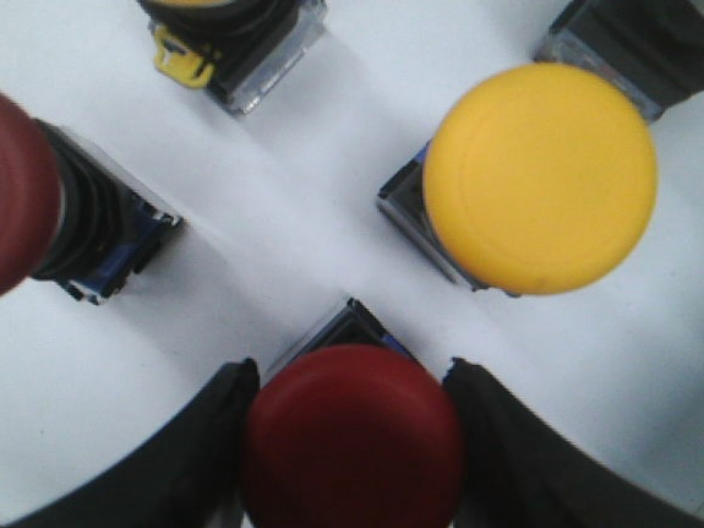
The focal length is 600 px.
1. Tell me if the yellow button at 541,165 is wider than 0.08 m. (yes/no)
No
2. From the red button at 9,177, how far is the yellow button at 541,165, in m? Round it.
0.08 m
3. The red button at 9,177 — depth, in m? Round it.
0.09 m
